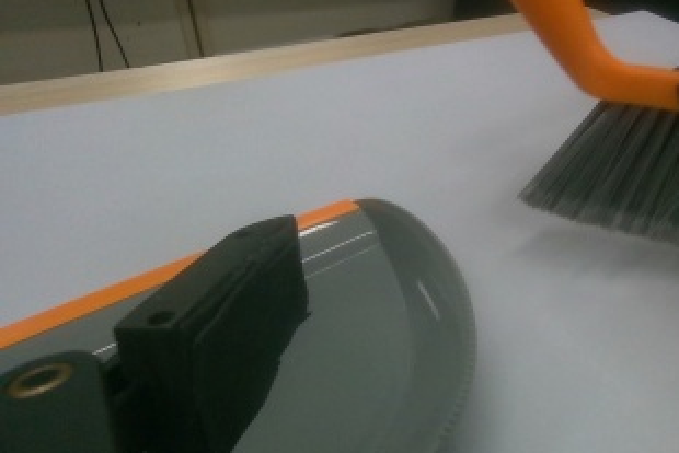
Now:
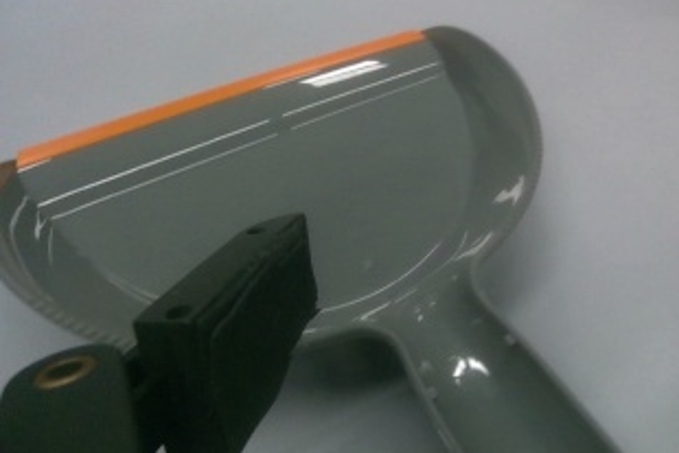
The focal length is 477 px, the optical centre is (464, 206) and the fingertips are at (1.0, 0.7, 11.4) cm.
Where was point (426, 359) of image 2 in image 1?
out of view
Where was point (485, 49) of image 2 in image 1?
[411, 219]
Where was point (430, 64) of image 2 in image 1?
[366, 232]
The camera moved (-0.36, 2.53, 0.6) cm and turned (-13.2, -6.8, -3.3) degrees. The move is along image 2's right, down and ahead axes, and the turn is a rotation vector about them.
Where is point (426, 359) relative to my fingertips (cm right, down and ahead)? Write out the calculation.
In image 1: out of view, so can't triangulate
Estimated depth ≈ 13.9 cm
Right of the camera = (x - centre x) · depth / focal length = (426 - 464) · 13.9 / 477 = -1.1 cm
Down from the camera = (y - centre y) · depth / focal length = (359 - 206) · 13.9 / 477 = 4.5 cm
From the fingertips = (right, down, depth) - fingertips = (-1.1, 4.5, 13.9) - (1.0, 0.7, 11.4) = (-2.1, 3.8, 2.5) cm
Between the fingers? no
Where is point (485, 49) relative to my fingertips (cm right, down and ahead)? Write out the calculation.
In image 1: (411, 219)
Lens distortion: small
Without the rotation = (411, 219) rotated by (13.2, 6.8, 3.3) degrees = (470, 106)
Disparity in y = 106 - 49 = 57 px
Pixels from centre = 106 - 206 = -100 px
Depth = (focal length · move down - pixels from centre · move ahead) / disparity = (477 · 2.53 - (-100) · 0.6) / 57 = (1206.81 - (-60)) / 57 = 1266.81 / 57 = 22.2 cm
Right of the camera = (x - centre x) · depth / focal length = (485 - 464) · 22.2 / 477 = 1.0 cm
Down from the camera = (y - centre y) · depth / focal length = (49 - 206) · 22.2 / 477 = -7.3 cm
From the fingertips = (right, down, depth) - fingertips = (1.0, -7.3, 22.2) - (1.0, 0.7, 11.4) = (0.0, -8.0, 10.8) cm
Between the fingers? no
